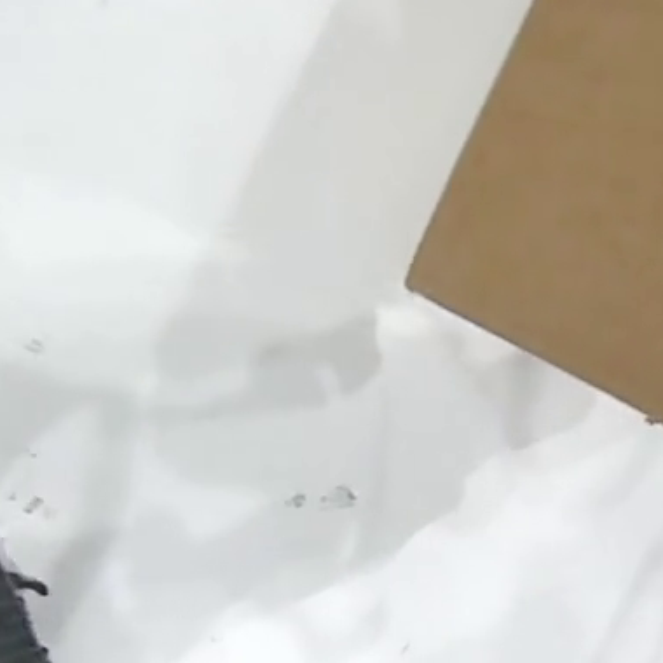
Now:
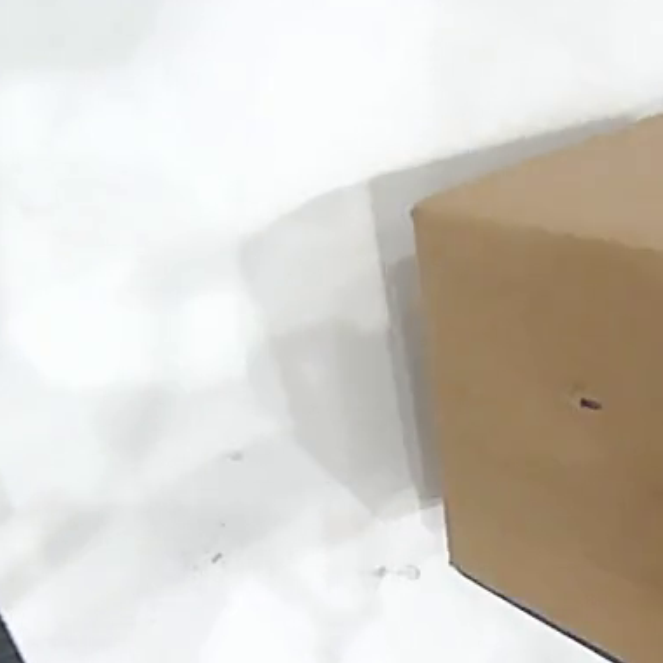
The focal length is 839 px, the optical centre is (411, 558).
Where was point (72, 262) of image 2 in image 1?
out of view
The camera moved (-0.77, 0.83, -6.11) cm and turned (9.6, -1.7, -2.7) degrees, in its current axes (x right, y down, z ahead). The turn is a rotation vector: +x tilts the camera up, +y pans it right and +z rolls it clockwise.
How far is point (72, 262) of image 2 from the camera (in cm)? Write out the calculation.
Match in image 1: out of view, so can't triangulate
Depth: about 14.2 cm
